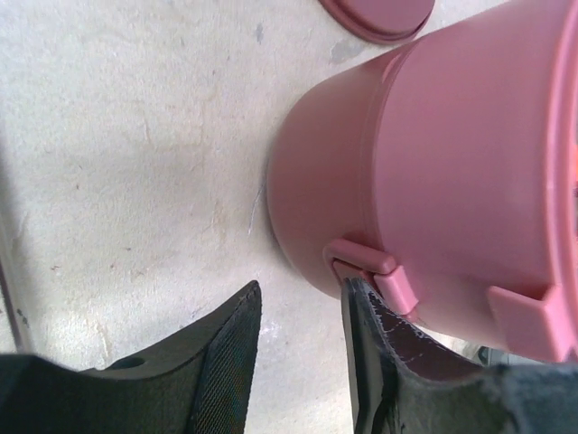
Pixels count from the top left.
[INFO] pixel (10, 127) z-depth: 16.8 cm
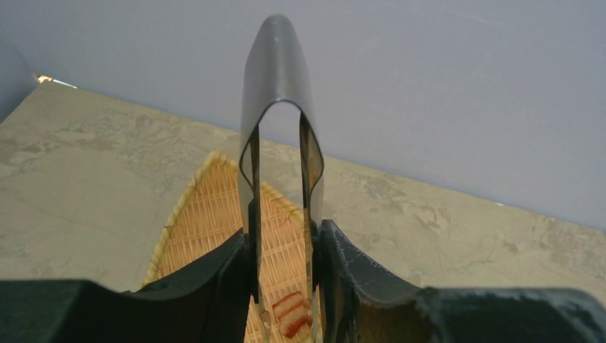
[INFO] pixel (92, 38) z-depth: 37.0 cm
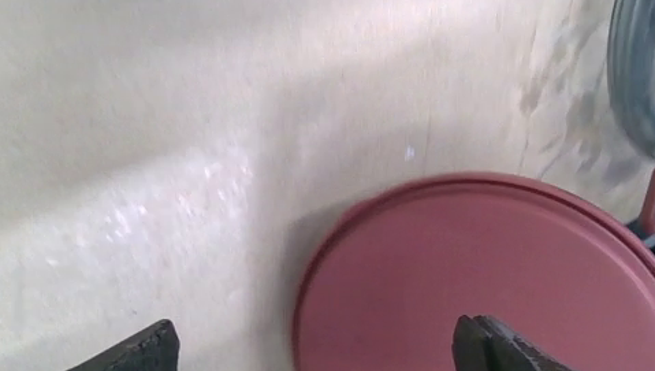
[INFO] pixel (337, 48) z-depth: 23.1 cm
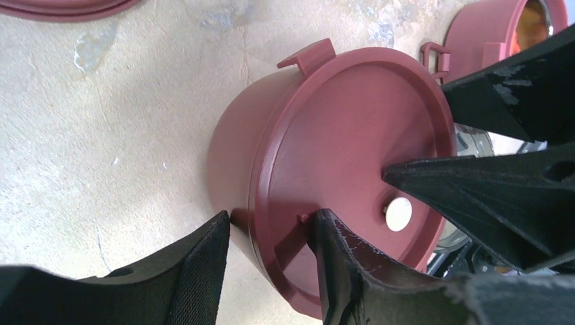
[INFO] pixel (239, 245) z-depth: 14.5 cm
